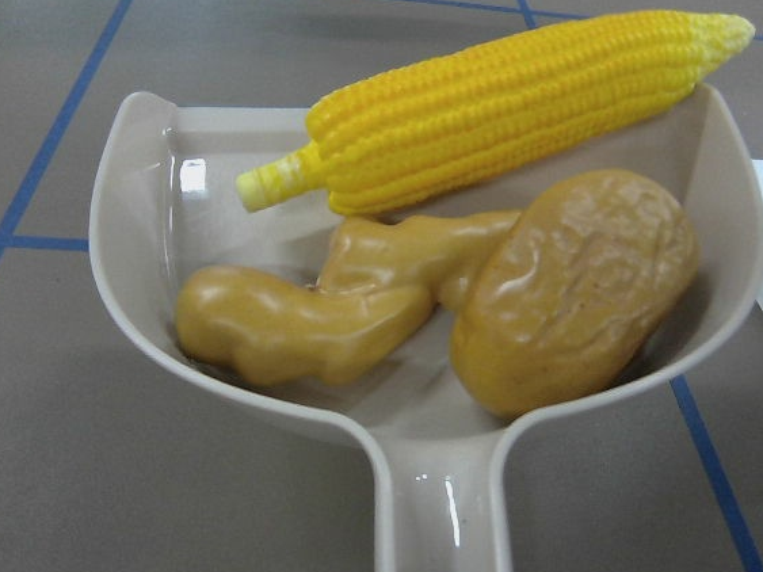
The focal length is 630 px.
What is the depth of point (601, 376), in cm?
17.5
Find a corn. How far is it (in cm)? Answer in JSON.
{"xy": [435, 126], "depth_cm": 20.8}
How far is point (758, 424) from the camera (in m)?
0.348
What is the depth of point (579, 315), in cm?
17.3
